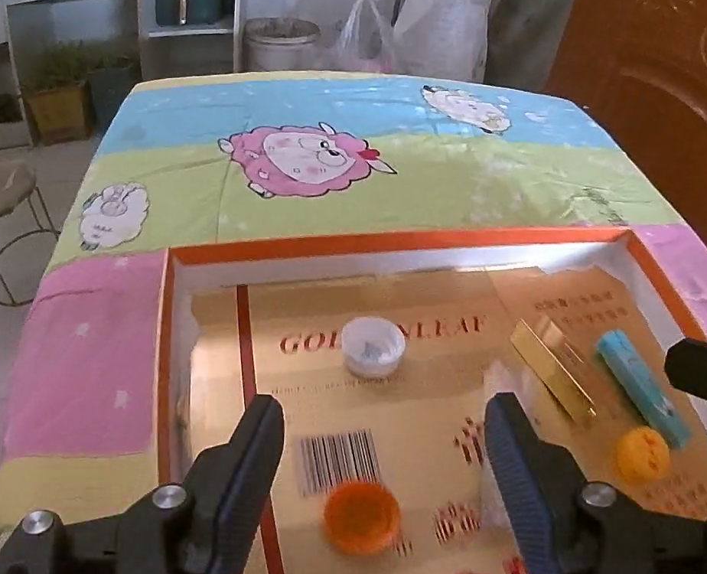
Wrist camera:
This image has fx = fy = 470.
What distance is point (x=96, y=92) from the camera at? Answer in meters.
The depth is 1.372 meters.
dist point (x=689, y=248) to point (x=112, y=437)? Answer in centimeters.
Approximately 45.6 centimeters.
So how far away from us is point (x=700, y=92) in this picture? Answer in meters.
Somewhere near 0.534 meters.
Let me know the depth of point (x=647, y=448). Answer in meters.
Maybe 0.193 meters.
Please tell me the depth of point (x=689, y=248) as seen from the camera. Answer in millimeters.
346 millimeters, roughly.
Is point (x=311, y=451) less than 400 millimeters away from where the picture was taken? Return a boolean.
True
